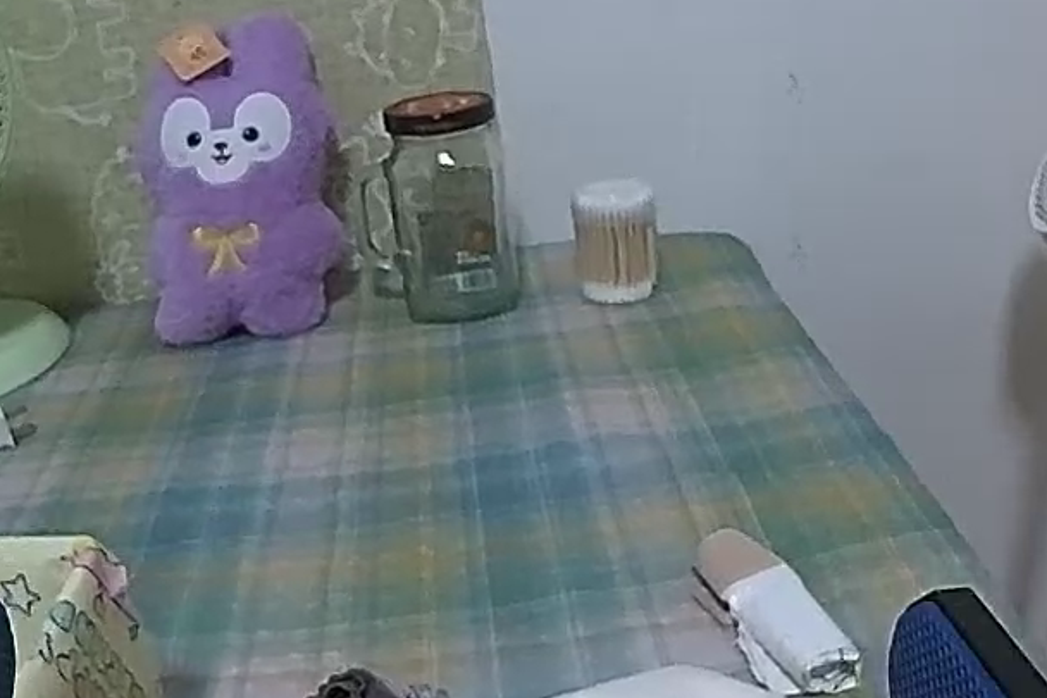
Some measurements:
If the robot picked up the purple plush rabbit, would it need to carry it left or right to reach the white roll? right
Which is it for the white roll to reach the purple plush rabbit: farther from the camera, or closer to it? farther
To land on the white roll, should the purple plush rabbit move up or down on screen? down
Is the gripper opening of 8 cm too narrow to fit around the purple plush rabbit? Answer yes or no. Yes.
